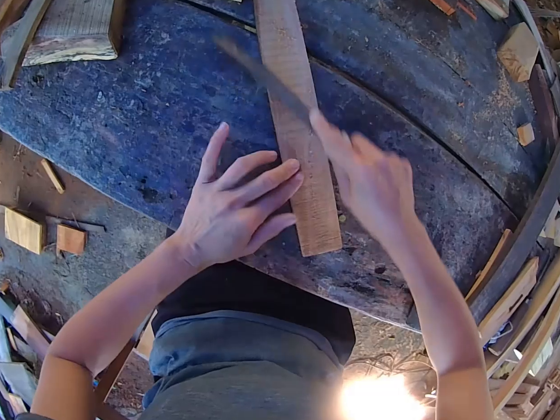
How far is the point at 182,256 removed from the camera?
27.8 centimetres

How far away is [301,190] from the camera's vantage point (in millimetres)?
314

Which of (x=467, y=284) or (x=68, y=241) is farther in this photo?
(x=68, y=241)

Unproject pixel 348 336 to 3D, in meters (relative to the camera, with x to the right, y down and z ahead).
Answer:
(0.116, 0.215, 0.425)

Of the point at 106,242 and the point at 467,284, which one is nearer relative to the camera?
the point at 467,284

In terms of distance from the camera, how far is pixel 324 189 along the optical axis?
31.7 centimetres

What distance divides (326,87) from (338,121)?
4.6 cm

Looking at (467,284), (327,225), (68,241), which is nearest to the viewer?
(327,225)

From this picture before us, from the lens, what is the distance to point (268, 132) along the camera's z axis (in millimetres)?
311

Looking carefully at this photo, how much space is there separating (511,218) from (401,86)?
1.092ft

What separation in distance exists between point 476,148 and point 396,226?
23.8cm

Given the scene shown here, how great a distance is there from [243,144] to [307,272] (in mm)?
177

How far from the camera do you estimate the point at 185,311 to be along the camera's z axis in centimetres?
39.4

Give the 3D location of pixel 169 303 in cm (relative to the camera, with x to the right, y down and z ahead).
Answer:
(-17.7, 14.7, 39.8)

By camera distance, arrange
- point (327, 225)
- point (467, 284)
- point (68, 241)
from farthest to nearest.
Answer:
point (68, 241) → point (467, 284) → point (327, 225)

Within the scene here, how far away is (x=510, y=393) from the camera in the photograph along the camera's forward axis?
0.36 meters

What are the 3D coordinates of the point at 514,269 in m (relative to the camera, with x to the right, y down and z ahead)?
(0.424, 0.104, 0.357)

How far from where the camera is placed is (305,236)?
0.32 meters

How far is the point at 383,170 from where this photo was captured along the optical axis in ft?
0.86

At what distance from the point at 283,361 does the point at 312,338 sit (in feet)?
0.22

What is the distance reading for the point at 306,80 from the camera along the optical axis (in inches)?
11.52

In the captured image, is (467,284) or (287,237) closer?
(287,237)

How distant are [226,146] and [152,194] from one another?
0.11m
